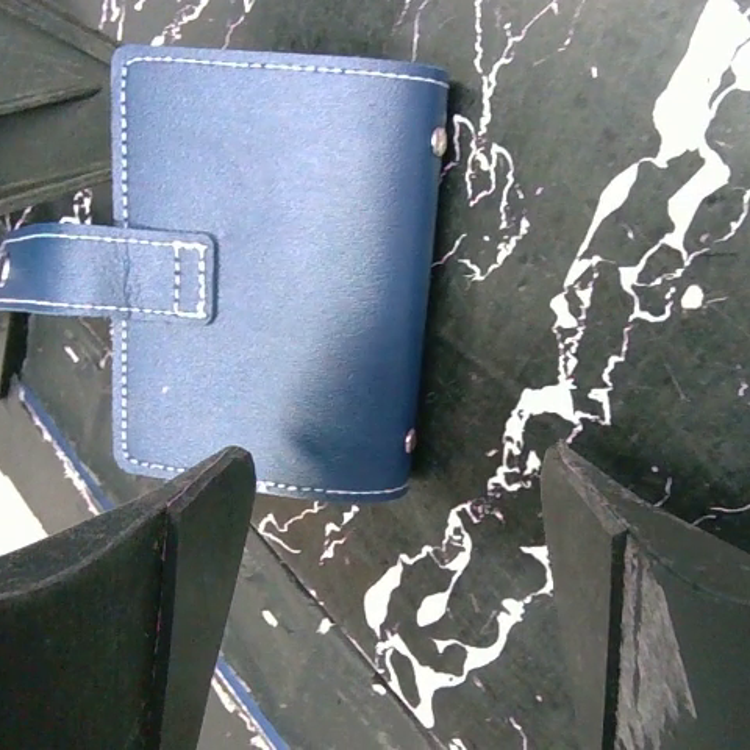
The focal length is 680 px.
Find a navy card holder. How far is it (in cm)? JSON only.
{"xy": [250, 274], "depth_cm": 15.9}
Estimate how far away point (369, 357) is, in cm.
16.2
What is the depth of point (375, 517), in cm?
19.8
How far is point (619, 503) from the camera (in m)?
0.105
